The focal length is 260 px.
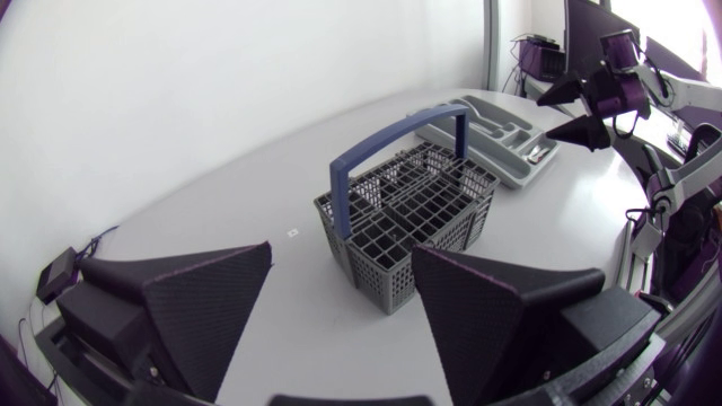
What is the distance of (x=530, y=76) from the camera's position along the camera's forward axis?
110.6 cm

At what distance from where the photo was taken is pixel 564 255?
31.1 cm

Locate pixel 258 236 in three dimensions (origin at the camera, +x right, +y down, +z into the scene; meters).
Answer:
(-0.173, 0.099, 0.456)

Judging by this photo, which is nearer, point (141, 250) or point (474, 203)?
point (474, 203)

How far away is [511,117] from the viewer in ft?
2.05

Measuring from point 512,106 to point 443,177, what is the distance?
71.0cm

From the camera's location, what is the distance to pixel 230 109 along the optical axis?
0.64 metres

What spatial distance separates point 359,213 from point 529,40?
150.1cm

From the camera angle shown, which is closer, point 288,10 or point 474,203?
point 474,203

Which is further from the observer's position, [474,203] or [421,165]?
[421,165]

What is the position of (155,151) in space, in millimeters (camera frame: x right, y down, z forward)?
(-534, -89, 548)

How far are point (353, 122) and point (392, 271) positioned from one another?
610mm

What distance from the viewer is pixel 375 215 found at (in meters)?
0.29

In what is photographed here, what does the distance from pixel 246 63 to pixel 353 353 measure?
0.70 meters

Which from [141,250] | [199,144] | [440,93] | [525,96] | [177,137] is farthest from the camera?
[525,96]

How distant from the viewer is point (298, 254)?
412 millimetres

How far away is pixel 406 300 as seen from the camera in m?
0.31

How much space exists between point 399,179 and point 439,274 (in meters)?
0.27

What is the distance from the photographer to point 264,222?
48.1 cm

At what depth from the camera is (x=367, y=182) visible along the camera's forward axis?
0.35 m

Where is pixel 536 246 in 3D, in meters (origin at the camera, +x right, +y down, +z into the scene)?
(0.317, 0.106, 0.343)

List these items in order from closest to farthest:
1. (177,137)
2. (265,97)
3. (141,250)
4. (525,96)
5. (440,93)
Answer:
(141,250) < (177,137) < (265,97) < (440,93) < (525,96)

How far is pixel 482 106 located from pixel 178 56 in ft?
2.90
